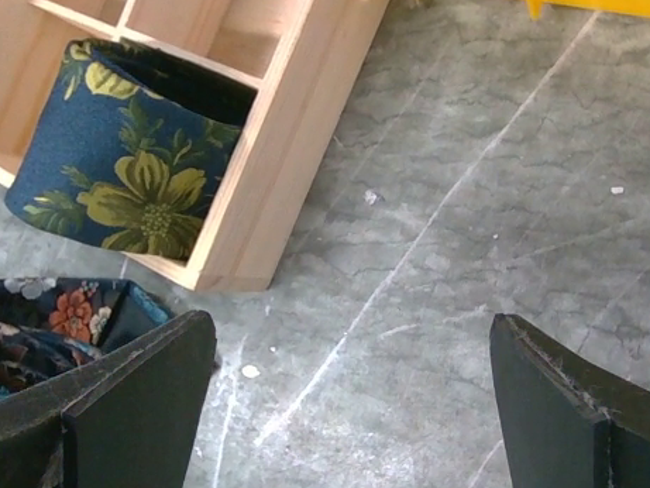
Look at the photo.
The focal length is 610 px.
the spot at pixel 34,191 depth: 0.208 metres
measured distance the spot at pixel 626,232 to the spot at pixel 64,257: 0.272 metres
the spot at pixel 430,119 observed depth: 0.253 metres
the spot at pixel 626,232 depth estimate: 0.218 metres
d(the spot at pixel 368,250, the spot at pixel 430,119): 0.061 metres
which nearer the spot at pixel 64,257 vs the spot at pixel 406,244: the spot at pixel 406,244
